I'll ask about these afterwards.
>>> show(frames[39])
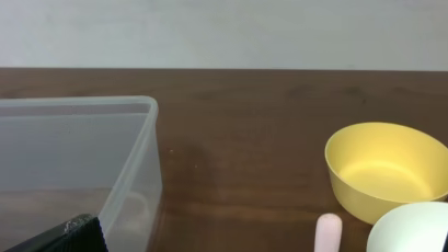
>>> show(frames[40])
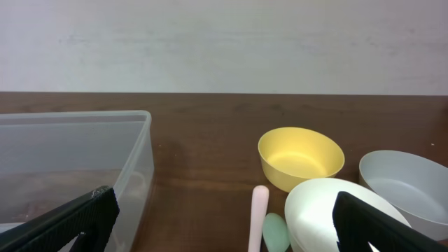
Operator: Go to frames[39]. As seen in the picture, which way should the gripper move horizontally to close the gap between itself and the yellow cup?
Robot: right
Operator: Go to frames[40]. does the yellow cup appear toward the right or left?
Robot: right
